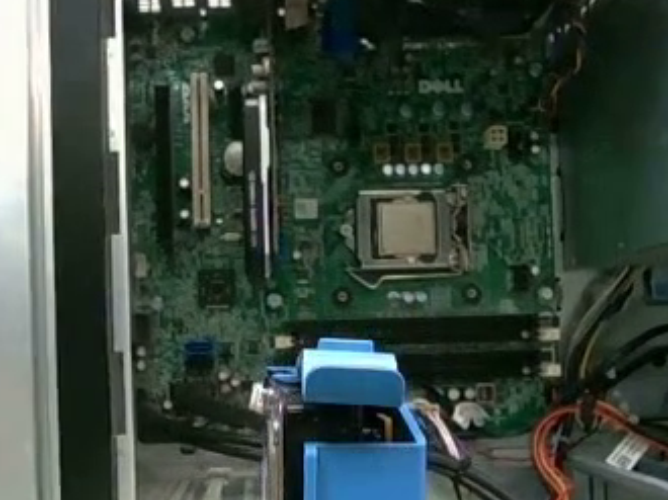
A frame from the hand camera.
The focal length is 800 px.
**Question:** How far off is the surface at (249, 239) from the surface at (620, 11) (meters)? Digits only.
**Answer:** 0.212

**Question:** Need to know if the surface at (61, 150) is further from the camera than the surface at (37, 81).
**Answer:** no

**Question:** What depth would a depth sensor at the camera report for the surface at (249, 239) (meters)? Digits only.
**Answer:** 0.388

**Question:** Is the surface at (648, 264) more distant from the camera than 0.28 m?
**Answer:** yes

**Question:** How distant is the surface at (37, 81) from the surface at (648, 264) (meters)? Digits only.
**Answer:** 0.365

